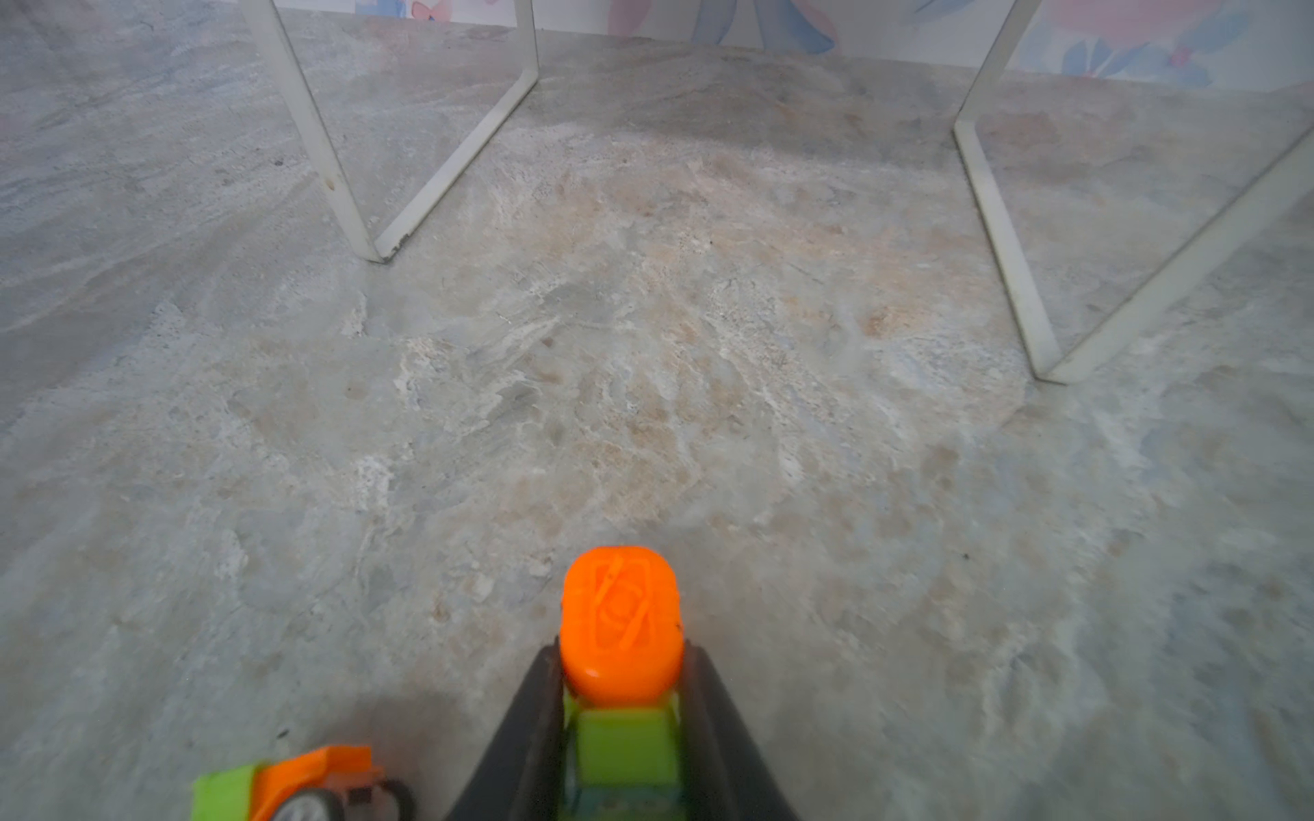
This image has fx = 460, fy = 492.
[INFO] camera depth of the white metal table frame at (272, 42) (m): 0.145
